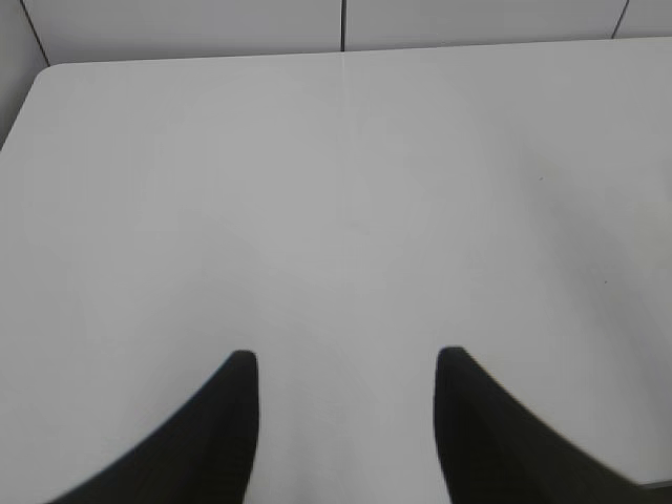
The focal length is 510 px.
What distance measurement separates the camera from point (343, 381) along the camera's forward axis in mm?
359

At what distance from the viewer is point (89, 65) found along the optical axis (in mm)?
638

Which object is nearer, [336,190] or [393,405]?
[393,405]

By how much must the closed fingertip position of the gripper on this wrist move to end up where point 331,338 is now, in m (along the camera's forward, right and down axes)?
(0.261, -0.006, 0.041)

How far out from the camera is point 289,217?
0.465 m

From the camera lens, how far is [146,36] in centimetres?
64.7

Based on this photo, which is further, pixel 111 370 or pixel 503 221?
pixel 503 221

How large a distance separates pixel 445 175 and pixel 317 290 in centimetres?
18.5

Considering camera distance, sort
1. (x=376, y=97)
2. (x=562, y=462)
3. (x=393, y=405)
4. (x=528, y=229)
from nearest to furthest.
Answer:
(x=562, y=462) → (x=393, y=405) → (x=528, y=229) → (x=376, y=97)

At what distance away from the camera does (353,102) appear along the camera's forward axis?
1.937 ft

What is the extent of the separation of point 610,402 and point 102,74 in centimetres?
62.1

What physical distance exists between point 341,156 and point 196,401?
0.445m

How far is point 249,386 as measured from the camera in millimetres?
107

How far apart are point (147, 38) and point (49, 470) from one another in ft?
1.690

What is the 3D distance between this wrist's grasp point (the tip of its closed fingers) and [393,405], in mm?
243

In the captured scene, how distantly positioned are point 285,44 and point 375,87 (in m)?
0.147

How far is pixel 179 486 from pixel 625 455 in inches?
13.56

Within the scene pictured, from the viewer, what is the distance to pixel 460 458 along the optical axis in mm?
101

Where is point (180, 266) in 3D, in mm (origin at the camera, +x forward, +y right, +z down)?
(426, -128, 26)

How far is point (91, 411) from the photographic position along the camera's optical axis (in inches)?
13.54

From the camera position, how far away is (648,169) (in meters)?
0.514

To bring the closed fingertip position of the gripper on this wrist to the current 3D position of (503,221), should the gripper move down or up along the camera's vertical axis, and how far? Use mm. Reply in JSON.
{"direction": "up", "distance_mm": 48}

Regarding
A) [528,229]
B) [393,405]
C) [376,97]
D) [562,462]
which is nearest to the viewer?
[562,462]

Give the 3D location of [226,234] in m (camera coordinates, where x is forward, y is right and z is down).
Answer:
(0.451, -0.096, 0.000)

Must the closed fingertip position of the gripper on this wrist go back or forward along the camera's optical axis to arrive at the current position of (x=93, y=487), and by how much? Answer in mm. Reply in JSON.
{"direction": "back", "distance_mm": 50}

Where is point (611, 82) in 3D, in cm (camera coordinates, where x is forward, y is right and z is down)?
(62.3, 32.9, -18.2)

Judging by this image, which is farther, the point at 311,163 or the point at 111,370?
the point at 311,163
